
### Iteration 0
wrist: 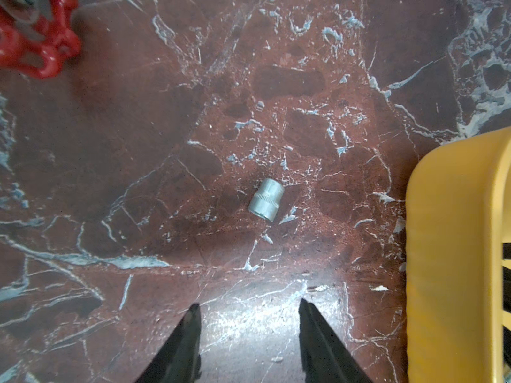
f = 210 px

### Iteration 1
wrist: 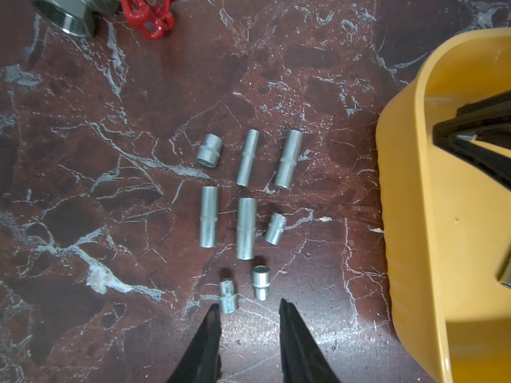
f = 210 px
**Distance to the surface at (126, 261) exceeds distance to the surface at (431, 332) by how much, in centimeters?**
4.9

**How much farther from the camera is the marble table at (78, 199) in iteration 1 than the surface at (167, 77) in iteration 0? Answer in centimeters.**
4.8

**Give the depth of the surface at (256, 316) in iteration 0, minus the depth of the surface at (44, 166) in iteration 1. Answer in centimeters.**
-3.3

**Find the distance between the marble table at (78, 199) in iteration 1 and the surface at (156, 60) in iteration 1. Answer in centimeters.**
13.6

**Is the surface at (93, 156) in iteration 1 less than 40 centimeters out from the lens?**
Yes

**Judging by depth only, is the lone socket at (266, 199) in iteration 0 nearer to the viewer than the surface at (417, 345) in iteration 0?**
Yes

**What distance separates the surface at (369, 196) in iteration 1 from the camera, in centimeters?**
20.1

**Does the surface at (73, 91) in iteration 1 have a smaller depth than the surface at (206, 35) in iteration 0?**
No

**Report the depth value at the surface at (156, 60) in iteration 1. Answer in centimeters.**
19.6

